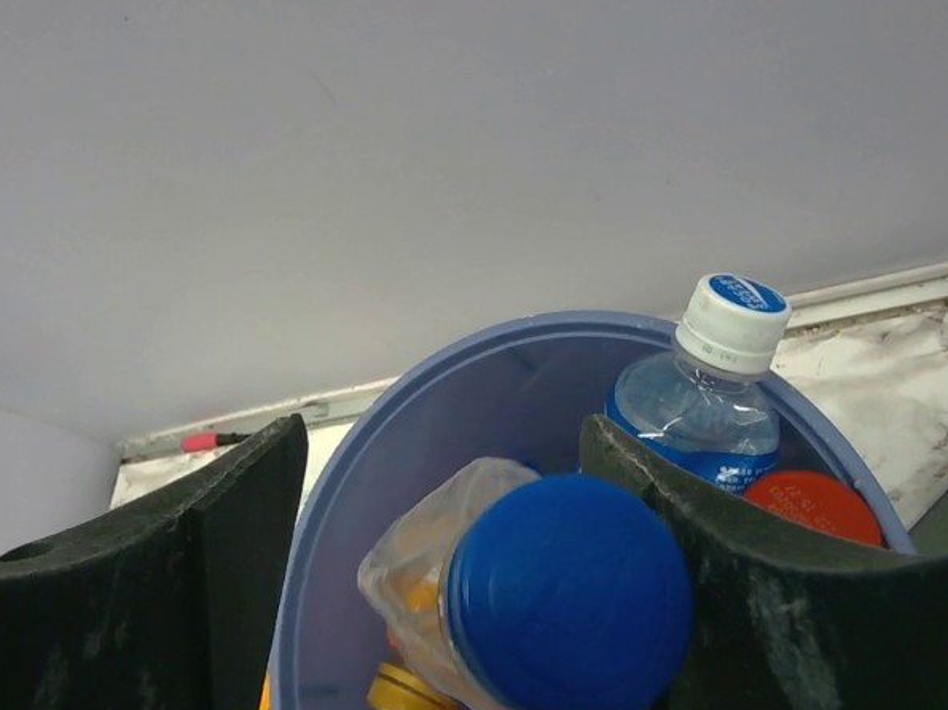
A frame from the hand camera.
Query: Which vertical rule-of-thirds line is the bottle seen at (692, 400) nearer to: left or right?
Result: Right
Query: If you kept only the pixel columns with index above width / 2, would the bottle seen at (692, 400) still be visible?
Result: Yes
